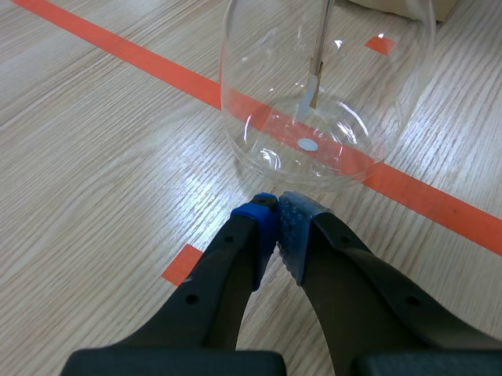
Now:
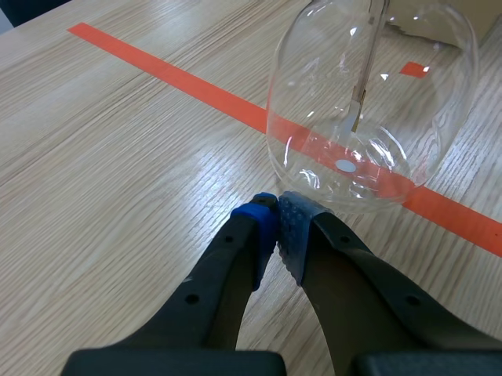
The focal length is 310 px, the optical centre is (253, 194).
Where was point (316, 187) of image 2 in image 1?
[277, 167]
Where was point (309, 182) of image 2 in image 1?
[269, 162]
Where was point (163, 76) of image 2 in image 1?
[118, 52]
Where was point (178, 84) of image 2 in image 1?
[134, 61]
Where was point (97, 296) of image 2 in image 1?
[42, 288]
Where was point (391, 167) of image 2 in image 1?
[354, 144]
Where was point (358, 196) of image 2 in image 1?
[320, 175]
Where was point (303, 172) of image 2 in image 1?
[263, 152]
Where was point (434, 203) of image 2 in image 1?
[395, 181]
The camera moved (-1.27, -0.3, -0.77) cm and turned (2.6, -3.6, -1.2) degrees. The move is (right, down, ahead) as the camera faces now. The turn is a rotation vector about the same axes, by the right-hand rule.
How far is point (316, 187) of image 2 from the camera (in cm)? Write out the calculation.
Match in image 1: (277, 167)
Lens distortion: small
Without the rotation = (277, 167) rotated by (-2.6, 3.6, 1.2) degrees = (297, 182)
Disparity in x = 297 - 316 = -19 px
Pixels from centre = 297 - 253 = 44 px
Depth = (focal length × move right - pixels from centre × move ahead) / disparity = (310 × (-1.27) - 44 × (-0.77)) / (-19) = (-393.7 - (-33.88)) / (-19) = -359.82 / (-19) = 18.9 cm
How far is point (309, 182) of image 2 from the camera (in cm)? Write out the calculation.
Match in image 1: (269, 162)
Lens distortion: small
Without the rotation = (269, 162) rotated by (-2.6, 3.6, 1.2) degrees = (289, 177)
Disparity in x = 289 - 309 = -20 px
Pixels from centre = 289 - 253 = 36 px
Depth = (focal length × move right - pixels from centre × move ahead) / disparity = (310 × (-1.27) - 36 × (-0.77)) / (-20) = (-393.7 - (-27.72)) / (-20) = -365.98 / (-20) = 18.3 cm
